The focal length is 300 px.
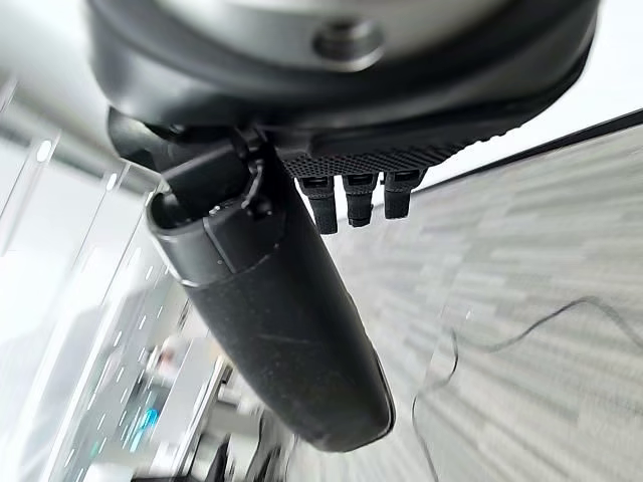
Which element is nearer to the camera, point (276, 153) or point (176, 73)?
point (176, 73)

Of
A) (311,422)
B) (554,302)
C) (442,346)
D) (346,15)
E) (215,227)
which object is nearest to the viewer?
(346,15)

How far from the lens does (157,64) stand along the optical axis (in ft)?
0.161

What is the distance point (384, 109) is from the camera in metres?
0.061

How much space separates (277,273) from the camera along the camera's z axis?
0.074 metres

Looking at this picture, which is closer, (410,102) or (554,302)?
(410,102)

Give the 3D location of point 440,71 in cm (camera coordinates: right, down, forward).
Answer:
(2.2, -3.3, 5.5)

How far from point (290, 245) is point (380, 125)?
0.111 feet

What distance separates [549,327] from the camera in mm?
804

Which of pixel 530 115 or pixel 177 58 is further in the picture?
pixel 530 115

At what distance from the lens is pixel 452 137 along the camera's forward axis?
7.2cm

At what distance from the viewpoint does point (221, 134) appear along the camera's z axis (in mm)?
63

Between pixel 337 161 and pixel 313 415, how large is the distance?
0.078 metres

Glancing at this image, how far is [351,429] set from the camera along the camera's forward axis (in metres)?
0.102

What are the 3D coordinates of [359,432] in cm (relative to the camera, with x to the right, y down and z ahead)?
(1.3, 6.1, 10.3)

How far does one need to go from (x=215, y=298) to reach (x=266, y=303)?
0.040 ft

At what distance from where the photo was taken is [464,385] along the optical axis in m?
0.950

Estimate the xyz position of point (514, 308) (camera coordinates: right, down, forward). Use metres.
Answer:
(0.573, 0.169, 0.898)

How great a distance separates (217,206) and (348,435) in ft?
0.283

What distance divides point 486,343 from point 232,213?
41.66 inches

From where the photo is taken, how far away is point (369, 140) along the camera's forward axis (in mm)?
69

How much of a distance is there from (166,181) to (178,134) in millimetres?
10

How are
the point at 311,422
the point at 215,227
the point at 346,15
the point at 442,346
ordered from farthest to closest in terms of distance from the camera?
the point at 442,346, the point at 311,422, the point at 215,227, the point at 346,15
